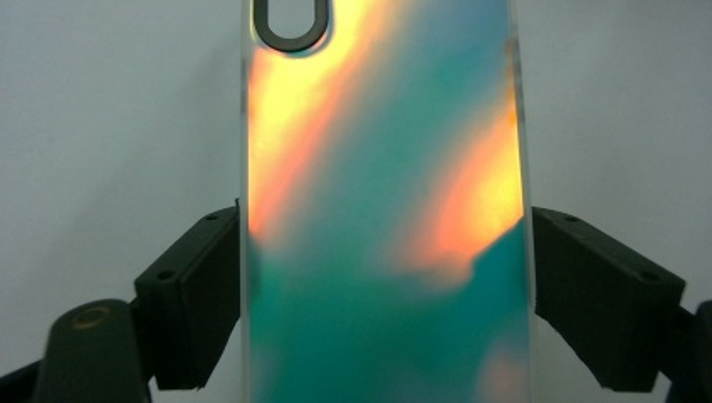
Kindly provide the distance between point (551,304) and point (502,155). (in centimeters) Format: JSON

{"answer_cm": 3.6}

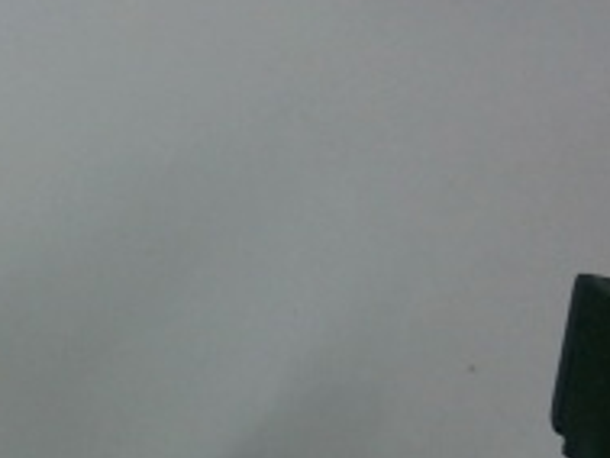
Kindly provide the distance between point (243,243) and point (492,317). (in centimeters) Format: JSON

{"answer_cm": 6.8}

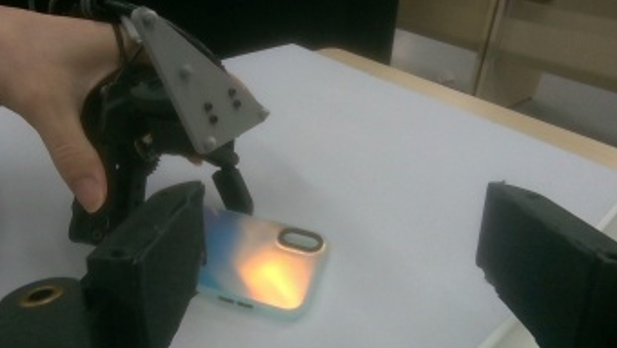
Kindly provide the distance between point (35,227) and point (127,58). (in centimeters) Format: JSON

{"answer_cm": 18.3}

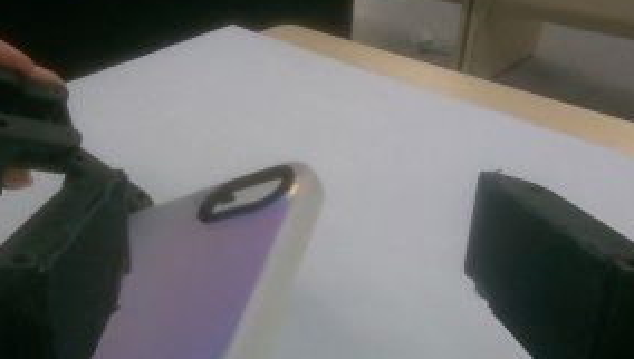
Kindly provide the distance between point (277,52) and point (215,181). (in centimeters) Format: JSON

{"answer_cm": 25.0}

